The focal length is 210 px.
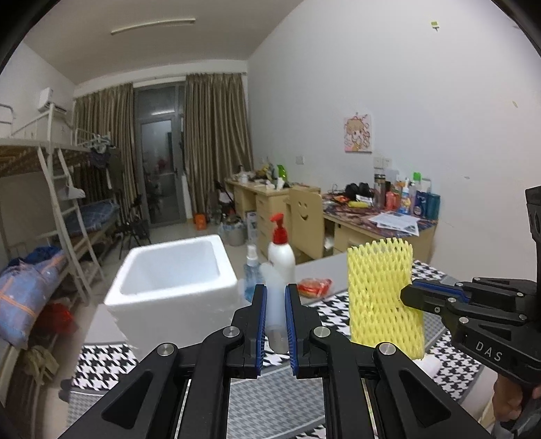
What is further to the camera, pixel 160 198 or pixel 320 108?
pixel 160 198

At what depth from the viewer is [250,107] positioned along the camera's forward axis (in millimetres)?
3512

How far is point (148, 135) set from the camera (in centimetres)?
314.8

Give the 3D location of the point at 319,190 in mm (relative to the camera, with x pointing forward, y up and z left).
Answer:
(2086, 290, -482)

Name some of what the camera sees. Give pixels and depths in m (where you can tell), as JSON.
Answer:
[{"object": "red crinkled packet", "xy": [313, 287], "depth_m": 0.446}, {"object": "white styrofoam box", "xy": [173, 281]}, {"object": "small blue spray bottle", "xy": [253, 271]}]

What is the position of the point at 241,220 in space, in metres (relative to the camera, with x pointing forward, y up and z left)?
(2.646, -0.016, 0.362)

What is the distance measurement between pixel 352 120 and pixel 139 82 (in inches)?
142.34

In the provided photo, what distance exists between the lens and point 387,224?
91.3 centimetres

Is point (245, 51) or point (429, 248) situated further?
point (245, 51)

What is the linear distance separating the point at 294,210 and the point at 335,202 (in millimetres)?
277

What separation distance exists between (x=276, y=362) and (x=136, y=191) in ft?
12.305

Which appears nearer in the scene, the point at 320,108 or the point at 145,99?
the point at 320,108

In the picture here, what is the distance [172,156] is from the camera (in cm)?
341.4

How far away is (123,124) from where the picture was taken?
271.1 centimetres

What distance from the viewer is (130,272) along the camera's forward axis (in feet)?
0.878

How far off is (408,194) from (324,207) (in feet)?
1.762

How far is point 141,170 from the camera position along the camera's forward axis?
3.200m

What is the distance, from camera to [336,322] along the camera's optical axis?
359mm
